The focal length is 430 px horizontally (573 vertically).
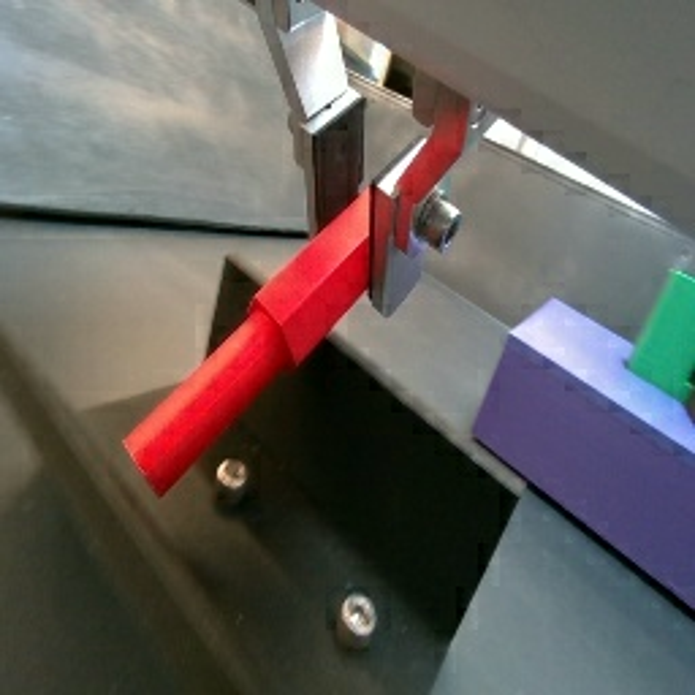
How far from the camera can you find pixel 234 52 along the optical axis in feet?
1.376

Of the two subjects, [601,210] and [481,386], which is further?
[601,210]

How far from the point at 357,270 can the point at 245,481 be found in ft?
0.200

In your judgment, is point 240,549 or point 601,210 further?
point 601,210

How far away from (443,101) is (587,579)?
171mm

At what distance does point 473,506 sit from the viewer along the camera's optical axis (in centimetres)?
11.8

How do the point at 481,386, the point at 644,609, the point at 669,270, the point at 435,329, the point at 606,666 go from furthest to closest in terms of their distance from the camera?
the point at 669,270, the point at 435,329, the point at 481,386, the point at 644,609, the point at 606,666

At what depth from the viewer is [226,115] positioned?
385 mm

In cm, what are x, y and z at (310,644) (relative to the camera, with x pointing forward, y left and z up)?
(10.7, 0.7, -5.7)

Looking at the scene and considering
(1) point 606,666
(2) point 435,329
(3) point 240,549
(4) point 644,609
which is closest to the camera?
(3) point 240,549

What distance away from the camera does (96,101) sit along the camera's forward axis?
281mm

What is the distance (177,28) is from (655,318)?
404 mm

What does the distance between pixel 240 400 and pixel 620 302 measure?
0.475m

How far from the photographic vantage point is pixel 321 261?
0.128 metres

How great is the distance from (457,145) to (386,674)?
10.3 centimetres

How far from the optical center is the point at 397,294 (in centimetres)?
14.2

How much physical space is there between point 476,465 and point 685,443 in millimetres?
145

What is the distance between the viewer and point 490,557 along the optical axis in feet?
0.387

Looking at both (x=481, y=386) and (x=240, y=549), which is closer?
(x=240, y=549)

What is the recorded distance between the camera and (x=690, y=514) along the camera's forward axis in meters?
0.192

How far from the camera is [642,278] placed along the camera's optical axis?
44.7cm

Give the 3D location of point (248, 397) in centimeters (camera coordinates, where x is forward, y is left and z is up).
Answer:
(12.4, 2.7, -1.1)

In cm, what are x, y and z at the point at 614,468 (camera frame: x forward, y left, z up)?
(20.6, -13.5, -4.5)
